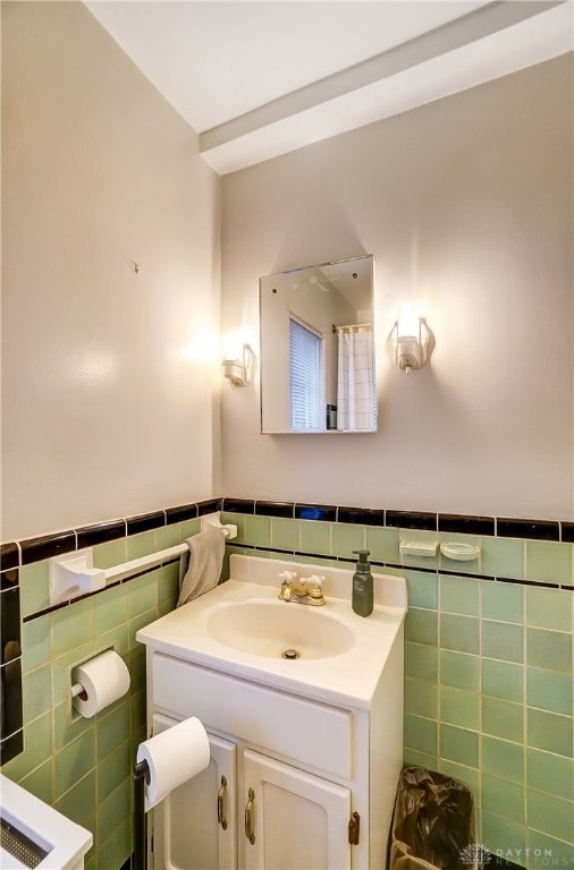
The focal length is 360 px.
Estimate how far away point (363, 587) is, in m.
1.203
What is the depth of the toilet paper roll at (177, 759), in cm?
82.8
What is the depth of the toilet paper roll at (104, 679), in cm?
99.3
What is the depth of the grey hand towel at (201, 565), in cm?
136.4
